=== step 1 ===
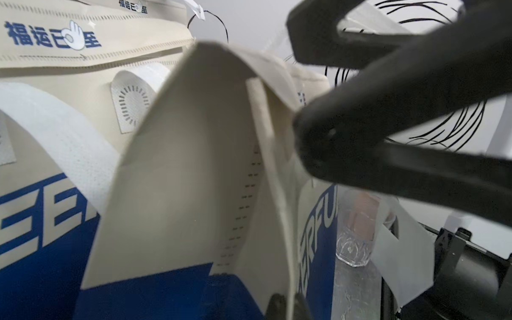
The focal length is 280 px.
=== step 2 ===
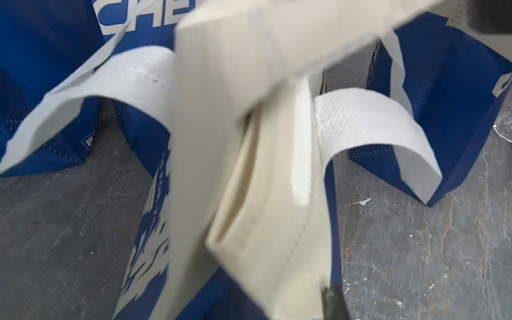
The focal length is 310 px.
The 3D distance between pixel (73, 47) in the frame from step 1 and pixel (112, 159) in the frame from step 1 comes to 0.076 meters.
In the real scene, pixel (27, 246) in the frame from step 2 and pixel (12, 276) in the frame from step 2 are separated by 0.025 meters, point to point.
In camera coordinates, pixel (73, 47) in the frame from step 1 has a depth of 0.171 meters.
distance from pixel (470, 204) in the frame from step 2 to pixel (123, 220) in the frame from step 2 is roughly 0.383 meters
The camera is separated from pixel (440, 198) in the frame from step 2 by 0.333 meters.
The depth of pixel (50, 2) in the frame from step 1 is 0.163 meters.
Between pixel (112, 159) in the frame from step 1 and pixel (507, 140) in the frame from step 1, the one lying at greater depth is pixel (507, 140) in the frame from step 1.
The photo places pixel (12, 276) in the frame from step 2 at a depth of 0.319 meters.
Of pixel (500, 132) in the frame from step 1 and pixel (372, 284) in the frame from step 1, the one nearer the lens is pixel (500, 132) in the frame from step 1.
